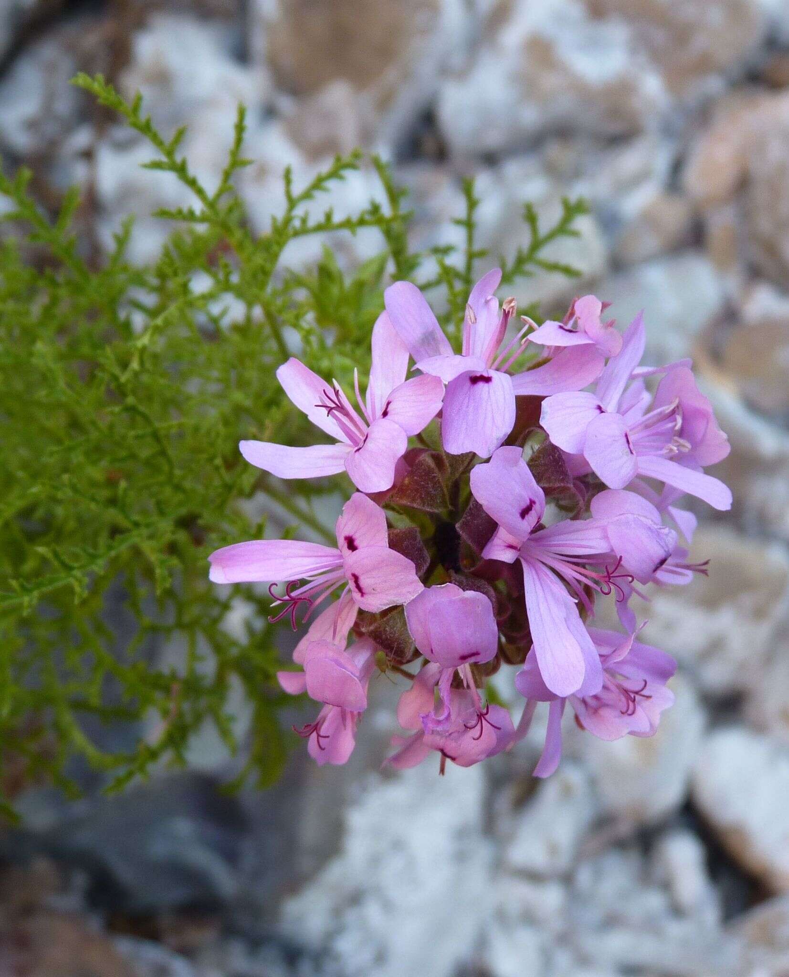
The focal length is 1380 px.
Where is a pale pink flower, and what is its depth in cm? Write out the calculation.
Location: (482, 363)
Endpoints: (384, 301), (580, 389)
Span in pixels = √((580 - 384)² + (389 - 301)²) = 215 px
Real span ≈ 2.1 cm
Depth = focal length × real span / span in pixels = 1380 × 2.1 / 215 = 13.5 cm
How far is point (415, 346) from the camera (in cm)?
13.9
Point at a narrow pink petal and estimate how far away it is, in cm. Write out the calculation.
Location: (552, 629)
Endpoints: (534, 560), (568, 695)
Span in pixels = √((568 - 534)² + (695 - 560)²) = 139 px
Real span ≈ 1.3 cm
Depth = focal length × real span / span in pixels = 1380 × 1.3 / 139 = 12.9 cm
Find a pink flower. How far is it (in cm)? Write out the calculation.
Location: (545, 568)
Endpoints: (500, 448), (591, 692)
Span in pixels = √((591 - 500)² + (692 - 448)²) = 260 px
Real span ≈ 2.5 cm
Depth = focal length × real span / span in pixels = 1380 × 2.5 / 260 = 13.3 cm
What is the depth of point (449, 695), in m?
0.135
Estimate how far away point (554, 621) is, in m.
0.131
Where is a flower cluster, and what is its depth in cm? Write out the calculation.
Location: (488, 527)
Endpoints: (331, 762), (636, 320)
Span in pixels = √((636 - 331)² + (762 - 320)²) = 537 px
Real span ≈ 5.3 cm
Depth = focal length × real span / span in pixels = 1380 × 5.3 / 537 = 13.6 cm
